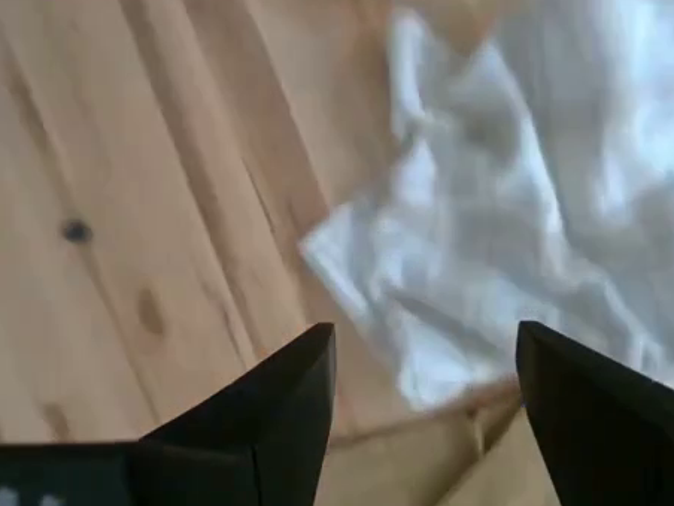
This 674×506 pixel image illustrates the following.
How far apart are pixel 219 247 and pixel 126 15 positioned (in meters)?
0.175

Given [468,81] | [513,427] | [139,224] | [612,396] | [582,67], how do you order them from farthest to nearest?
[139,224] → [513,427] → [468,81] → [582,67] → [612,396]

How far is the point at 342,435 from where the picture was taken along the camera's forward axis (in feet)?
1.120

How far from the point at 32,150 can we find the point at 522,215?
35.0cm

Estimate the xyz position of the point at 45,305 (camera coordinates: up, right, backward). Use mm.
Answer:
(-39, -215, -380)

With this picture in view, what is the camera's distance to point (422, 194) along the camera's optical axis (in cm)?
29.9

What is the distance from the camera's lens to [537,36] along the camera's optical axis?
256mm

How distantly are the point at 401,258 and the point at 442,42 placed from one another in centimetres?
13.9

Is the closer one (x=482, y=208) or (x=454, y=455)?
(x=482, y=208)

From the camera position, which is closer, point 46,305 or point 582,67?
point 582,67

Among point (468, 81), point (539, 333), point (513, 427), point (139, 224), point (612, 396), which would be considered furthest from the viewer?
point (139, 224)

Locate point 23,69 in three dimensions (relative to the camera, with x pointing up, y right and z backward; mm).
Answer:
(133, -226, -373)

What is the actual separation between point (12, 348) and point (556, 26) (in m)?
0.433

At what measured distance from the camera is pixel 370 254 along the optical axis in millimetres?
316

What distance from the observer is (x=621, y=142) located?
0.807 ft

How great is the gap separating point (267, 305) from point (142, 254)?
9.9 cm

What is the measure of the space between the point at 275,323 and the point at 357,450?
0.104m

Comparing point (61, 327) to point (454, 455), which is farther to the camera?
point (61, 327)

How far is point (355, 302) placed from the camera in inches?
12.70

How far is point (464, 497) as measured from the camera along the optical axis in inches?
12.83

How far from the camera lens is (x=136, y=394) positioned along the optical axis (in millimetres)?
370

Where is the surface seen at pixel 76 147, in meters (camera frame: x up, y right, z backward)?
(0.076, -0.187, -0.369)

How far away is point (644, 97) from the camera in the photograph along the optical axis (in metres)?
0.233
